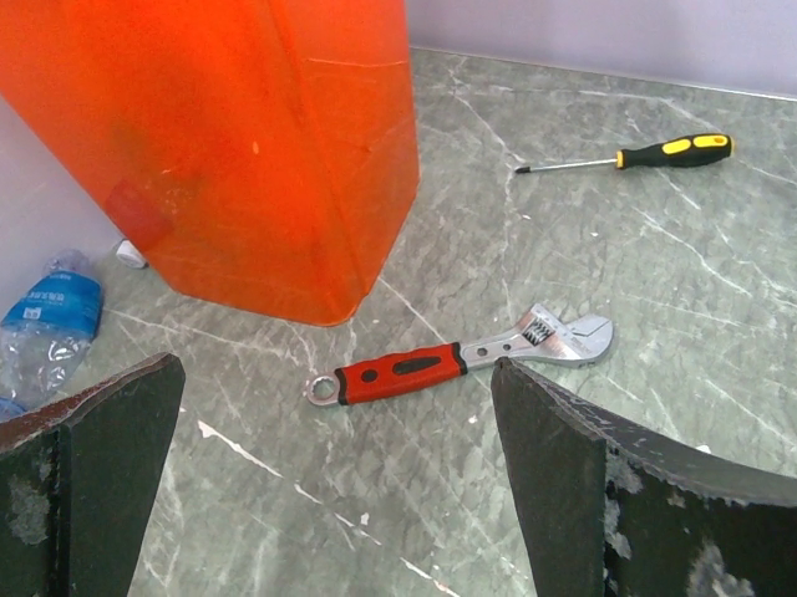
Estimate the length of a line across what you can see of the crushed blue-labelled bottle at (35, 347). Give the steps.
Physical size ≈ 8.5 cm
Endpoints: (2, 329), (76, 370)
Size in pixels = sqrt((76 - 2)^2 + (370 - 329)^2) = 85 px
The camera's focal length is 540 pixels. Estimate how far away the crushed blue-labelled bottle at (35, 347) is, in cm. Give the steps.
Distance = focal length * physical size / size in pixels = 540 * 8.5 / 85 = 54.0 cm
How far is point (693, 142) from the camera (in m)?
0.515
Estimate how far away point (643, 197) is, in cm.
52.5
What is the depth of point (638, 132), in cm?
58.1
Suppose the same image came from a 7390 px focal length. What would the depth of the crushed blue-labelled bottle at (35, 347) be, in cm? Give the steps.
Distance = focal length * physical size / size in pixels = 7390 * 8.5 / 85 = 739.0 cm
